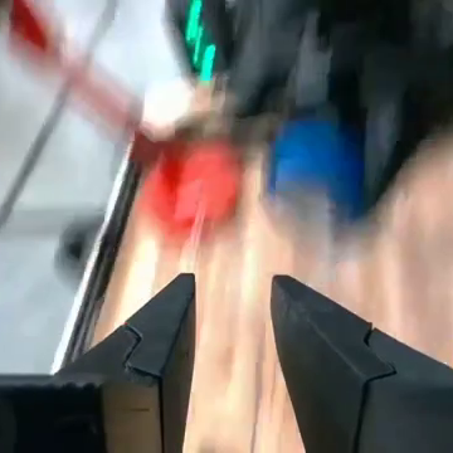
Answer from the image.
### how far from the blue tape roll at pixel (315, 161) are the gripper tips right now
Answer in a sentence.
Right now, the blue tape roll at pixel (315, 161) is 0.136 m from the gripper tips.

